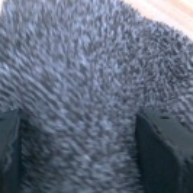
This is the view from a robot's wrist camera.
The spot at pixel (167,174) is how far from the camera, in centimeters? 8.1 centimeters
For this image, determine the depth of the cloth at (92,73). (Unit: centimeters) 11.6 centimeters
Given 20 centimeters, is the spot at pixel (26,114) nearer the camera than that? Yep
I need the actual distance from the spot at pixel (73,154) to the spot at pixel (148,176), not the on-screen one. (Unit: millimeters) 24 millimeters
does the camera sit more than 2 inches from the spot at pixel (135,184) Yep
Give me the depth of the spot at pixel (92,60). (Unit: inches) 4.7 inches
